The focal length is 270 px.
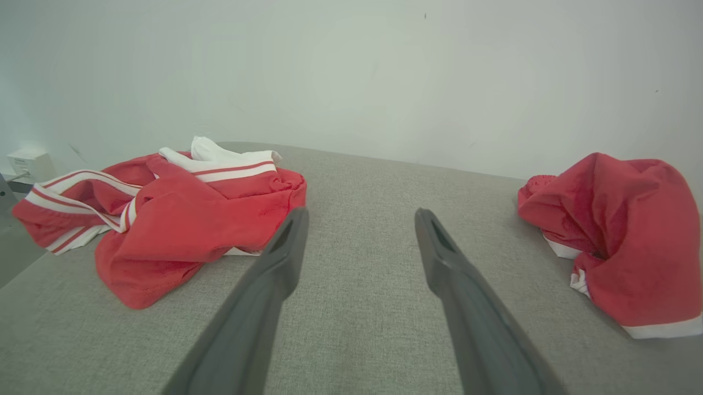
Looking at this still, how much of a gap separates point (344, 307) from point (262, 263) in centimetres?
15.5

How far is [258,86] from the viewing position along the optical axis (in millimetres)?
586

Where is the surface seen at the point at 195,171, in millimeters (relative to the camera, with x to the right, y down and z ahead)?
(-164, -39, 275)

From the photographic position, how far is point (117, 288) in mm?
199

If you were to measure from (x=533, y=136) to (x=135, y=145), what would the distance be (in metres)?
1.001

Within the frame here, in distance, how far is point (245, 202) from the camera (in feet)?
0.865

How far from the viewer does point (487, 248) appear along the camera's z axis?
28.8cm

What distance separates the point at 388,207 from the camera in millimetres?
330

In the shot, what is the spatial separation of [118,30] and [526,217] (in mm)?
838

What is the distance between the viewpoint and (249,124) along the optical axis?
631mm

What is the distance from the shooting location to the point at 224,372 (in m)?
0.053

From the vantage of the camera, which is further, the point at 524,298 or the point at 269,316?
the point at 524,298

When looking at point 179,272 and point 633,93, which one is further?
point 633,93

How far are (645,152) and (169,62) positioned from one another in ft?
3.787

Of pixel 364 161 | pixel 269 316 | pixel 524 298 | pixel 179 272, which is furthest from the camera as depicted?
pixel 364 161

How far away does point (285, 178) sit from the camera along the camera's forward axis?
28.7 centimetres

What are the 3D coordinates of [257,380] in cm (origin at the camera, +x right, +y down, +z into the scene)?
(-2.2, 4.0, 6.0)
